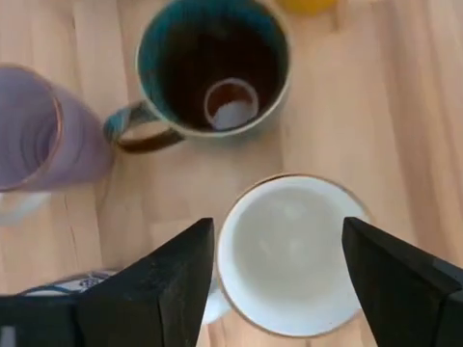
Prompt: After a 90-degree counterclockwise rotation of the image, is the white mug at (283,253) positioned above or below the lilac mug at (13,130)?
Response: above

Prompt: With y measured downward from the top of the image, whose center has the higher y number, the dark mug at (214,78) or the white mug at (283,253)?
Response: the white mug

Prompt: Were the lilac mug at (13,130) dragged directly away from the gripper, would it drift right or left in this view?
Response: left

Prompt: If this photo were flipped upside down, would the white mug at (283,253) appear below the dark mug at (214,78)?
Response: no

